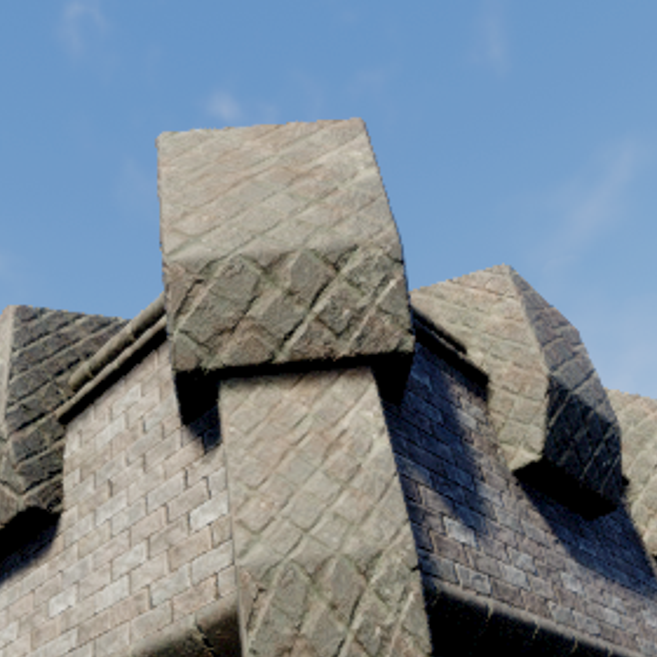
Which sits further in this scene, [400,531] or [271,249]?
[271,249]

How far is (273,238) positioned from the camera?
4458 millimetres

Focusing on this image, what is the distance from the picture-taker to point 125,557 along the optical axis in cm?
432

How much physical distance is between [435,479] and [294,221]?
68.5 inches

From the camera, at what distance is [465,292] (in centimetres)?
665

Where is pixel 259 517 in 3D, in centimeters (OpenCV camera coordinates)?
(-35, 95, 361)

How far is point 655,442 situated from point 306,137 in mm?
5316

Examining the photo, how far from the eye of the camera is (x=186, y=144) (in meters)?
5.00

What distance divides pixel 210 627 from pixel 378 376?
1719 mm

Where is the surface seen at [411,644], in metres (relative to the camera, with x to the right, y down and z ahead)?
(0.39, 1.48, 3.36)

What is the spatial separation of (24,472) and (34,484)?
10 cm

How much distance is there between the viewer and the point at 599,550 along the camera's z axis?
620 cm

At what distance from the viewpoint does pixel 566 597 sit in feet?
16.8

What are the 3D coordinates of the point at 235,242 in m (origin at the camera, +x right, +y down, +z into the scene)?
(-0.55, -0.45, 4.41)

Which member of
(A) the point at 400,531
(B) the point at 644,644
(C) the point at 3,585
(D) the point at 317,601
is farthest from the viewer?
(B) the point at 644,644

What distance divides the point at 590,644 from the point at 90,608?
129 inches

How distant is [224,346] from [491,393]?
2.62 m

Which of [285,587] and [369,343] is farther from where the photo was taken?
[369,343]

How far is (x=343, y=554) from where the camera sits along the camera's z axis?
138 inches

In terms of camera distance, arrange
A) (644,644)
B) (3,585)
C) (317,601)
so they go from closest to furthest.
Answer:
(317,601) → (3,585) → (644,644)

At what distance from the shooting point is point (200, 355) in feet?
13.5

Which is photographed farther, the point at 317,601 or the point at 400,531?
the point at 400,531

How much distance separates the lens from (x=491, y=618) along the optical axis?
13.2 feet
